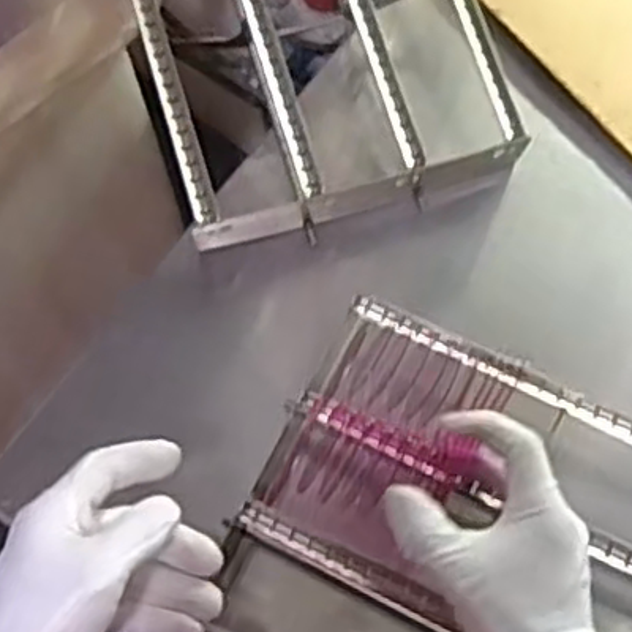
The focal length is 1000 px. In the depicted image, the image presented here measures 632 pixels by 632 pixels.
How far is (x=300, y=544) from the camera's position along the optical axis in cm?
61.2

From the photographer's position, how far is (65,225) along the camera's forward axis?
3.209 feet

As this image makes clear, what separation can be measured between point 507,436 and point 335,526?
0.135 meters

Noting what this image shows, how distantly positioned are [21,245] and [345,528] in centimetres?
49.2

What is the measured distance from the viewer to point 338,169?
742 mm

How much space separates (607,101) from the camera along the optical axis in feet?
2.485

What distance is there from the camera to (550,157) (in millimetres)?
756

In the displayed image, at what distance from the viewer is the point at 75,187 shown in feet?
3.102

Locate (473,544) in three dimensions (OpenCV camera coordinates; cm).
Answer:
(7.8, 11.2, 49.8)

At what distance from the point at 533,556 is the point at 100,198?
62.8 centimetres

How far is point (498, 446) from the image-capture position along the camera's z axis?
0.532 meters

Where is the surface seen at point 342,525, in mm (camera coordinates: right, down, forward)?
(16, 125, 610)

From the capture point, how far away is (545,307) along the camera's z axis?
76.5 cm

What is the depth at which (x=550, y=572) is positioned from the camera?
492 mm

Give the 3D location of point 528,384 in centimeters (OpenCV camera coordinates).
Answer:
(13.5, 4.3, 63.4)
